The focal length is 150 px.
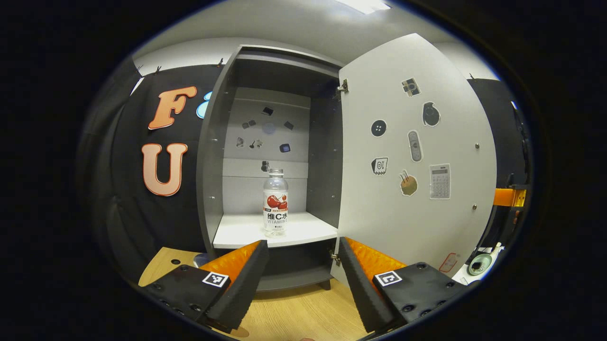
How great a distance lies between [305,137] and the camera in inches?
26.34

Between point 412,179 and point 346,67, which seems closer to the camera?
point 412,179

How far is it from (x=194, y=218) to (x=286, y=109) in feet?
2.47

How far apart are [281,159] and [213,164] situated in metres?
0.31

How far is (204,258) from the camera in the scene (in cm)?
31.4

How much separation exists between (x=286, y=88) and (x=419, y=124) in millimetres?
588

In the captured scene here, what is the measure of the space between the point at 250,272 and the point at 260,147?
56.6cm

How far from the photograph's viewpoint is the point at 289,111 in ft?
2.12

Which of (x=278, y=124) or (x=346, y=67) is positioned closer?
(x=346, y=67)

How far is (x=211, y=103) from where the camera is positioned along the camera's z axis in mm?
256

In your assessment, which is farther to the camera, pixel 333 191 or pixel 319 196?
pixel 319 196

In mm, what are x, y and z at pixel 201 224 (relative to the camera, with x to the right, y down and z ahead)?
(-211, 125, 251)

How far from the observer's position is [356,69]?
1.090 feet

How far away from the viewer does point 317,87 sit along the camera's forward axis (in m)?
0.54

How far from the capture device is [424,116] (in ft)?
0.61

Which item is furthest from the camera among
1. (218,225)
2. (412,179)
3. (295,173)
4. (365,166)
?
(295,173)

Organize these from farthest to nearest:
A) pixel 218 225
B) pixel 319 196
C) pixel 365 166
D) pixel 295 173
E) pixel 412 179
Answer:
pixel 295 173, pixel 319 196, pixel 218 225, pixel 365 166, pixel 412 179

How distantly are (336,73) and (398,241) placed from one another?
58.7 cm

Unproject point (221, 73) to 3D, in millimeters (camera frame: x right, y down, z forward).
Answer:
(-198, -275, 256)

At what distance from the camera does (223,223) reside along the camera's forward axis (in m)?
0.41

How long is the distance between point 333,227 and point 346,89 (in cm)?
49.0

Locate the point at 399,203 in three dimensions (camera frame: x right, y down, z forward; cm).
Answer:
(18.3, 6.8, 23.8)

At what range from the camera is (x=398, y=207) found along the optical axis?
239 mm
